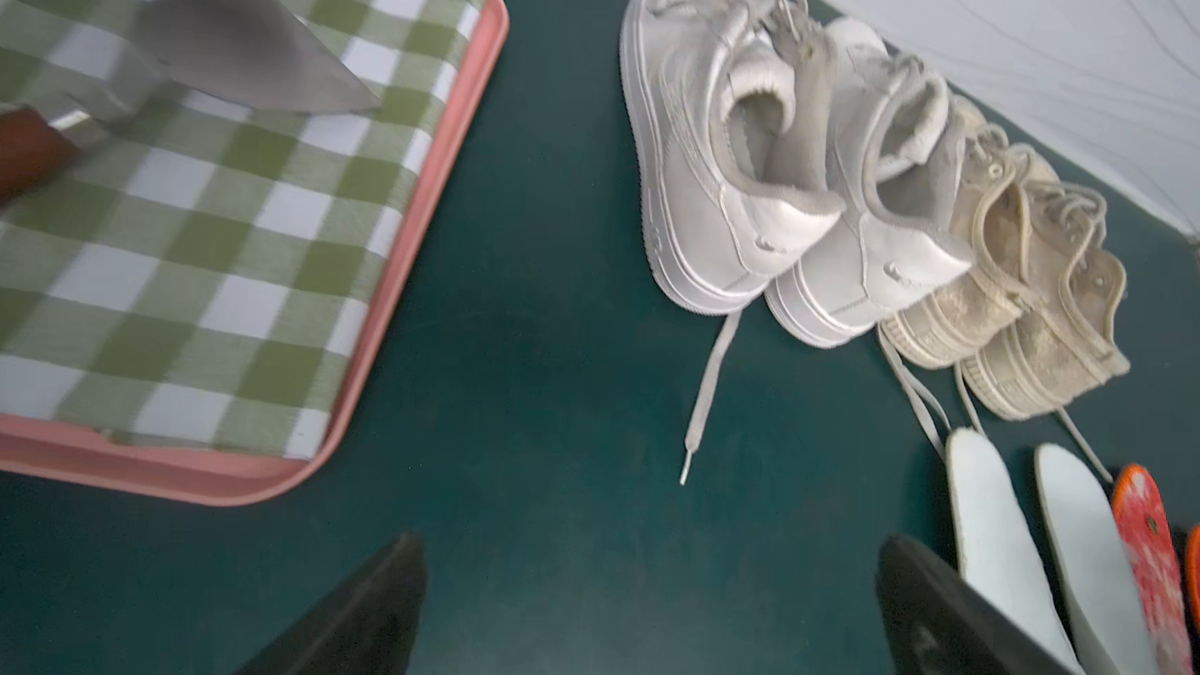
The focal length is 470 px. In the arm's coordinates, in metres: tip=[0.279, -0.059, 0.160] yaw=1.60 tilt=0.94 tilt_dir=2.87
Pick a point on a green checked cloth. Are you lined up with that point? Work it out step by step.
Green checked cloth: pixel (189, 261)
Spot straight below the gripper: (536, 543)
Offset right in the picture ≈ -0.156 m
Offset up in the picture ≈ 0.102 m
Picture right, in the arm's axes = (cos(yaw), sin(yaw)) = (cos(1.60), sin(1.60)) = (-0.029, 1.000)
Picture up, in the arm's axes = (-sin(yaw), cos(yaw)) = (-1.000, -0.029)
Move = offset right × picture right + offset up × picture up = -0.156 × (-0.029, 1.000) + 0.102 × (-1.000, -0.029) = (-0.097, -0.159) m
New position = tip + move = (0.279, -0.059) + (-0.097, -0.159) = (0.182, -0.218) m
Length of the move = √((-0.097)² + (-0.159)²) = 0.186 m
Lined up (within 0.02 m)? 0.186 ≥ 0.02, so no
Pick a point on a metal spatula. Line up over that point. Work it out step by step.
Metal spatula: pixel (222, 42)
Spot straight below the gripper: (536, 543)
Offset right in the picture ≈ -0.169 m
Offset up in the picture ≈ 0.200 m
Picture right, in the arm's axes = (cos(yaw), sin(yaw)) = (cos(1.60), sin(1.60)) = (-0.029, 1.000)
Picture up, in the arm's axes = (-sin(yaw), cos(yaw)) = (-1.000, -0.029)
Move = offset right × picture right + offset up × picture up = -0.169 × (-0.029, 1.000) + 0.200 × (-1.000, -0.029) = (-0.195, -0.175) m
New position = tip + move = (0.279, -0.059) + (-0.195, -0.175) = (0.084, -0.234) m
Length of the move = √((-0.195)² + (-0.175)²) = 0.262 m
Lined up before the move (within 0.02 m)? 0.262 ≥ 0.02, so no
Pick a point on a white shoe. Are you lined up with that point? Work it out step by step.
White shoe: pixel (897, 134)
Spot straight below the gripper: (536, 543)
Offset right in the picture ≈ 0.179 m
Offset up in the picture ≈ 0.211 m
Picture right, in the arm's axes = (cos(yaw), sin(yaw)) = (cos(1.60), sin(1.60)) = (-0.029, 1.000)
Picture up, in the arm's axes = (-sin(yaw), cos(yaw)) = (-1.000, -0.029)
Move = offset right × picture right + offset up × picture up = 0.179 × (-0.029, 1.000) + 0.211 × (-1.000, -0.029) = (-0.216, 0.173) m
New position = tip + move = (0.279, -0.059) + (-0.216, 0.173) = (0.063, 0.114) m
Length of the move = √((-0.216)² + 0.173²) = 0.277 m
Lined up (within 0.02 m)? 0.277 ≥ 0.02, so no
